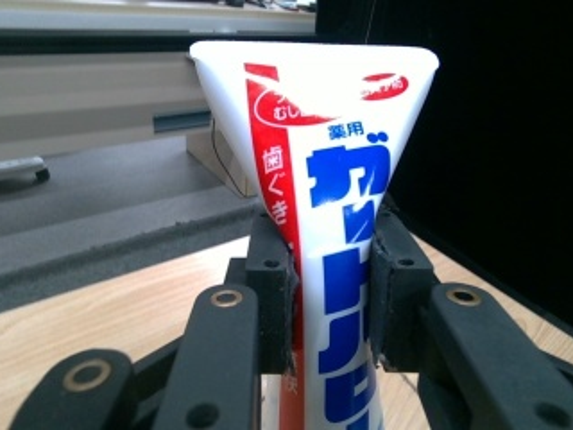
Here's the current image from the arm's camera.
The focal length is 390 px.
camera depth of the point at x=410, y=70 = 8.6 cm.
depth of the tube at x=332, y=223 = 8.7 cm.
the point at x=140, y=146-the point at x=405, y=309 closer to camera = The point at x=405, y=309.
the point at x=342, y=273 distance to camera = 8.9 cm.
depth at the point at x=163, y=54 = 117.6 cm.
the point at x=163, y=146 depth estimate = 199.6 cm.
